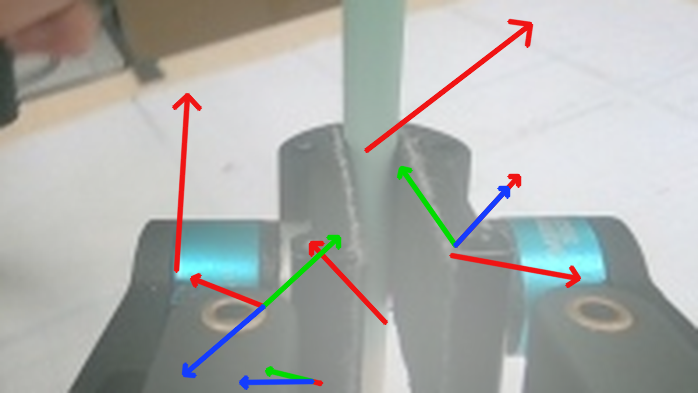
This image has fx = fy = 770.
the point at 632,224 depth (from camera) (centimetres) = 35.7
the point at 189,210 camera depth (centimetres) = 39.9
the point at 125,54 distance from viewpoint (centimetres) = 195.2
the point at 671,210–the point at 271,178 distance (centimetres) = 19.7
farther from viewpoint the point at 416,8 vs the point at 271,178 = point at 416,8
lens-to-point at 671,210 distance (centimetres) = 36.2
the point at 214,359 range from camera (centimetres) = 6.4
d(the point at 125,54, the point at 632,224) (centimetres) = 178.7
